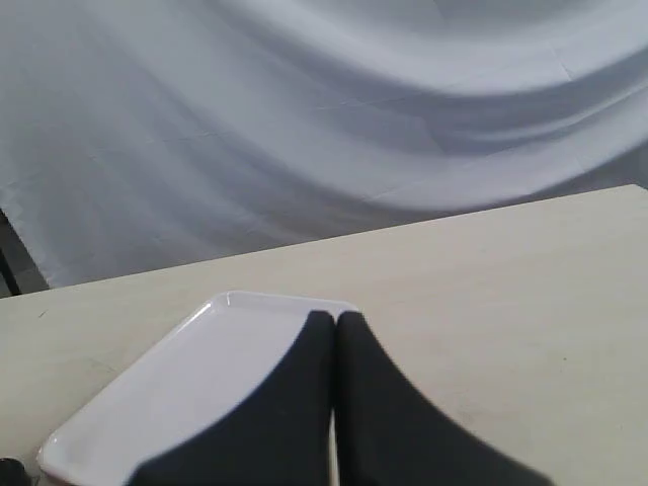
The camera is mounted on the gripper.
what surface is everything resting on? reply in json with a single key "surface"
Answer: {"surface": "light wooden table"}
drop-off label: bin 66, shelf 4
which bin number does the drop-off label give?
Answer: the label says bin 66.
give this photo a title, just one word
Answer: tabletop
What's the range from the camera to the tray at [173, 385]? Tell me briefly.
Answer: Around 0.471 meters.
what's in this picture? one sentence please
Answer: a shallow, pale tray sits on a light wooden table with a draped whitish sheet behind it, and the dark jaws of a gripper poke in from the bottom.
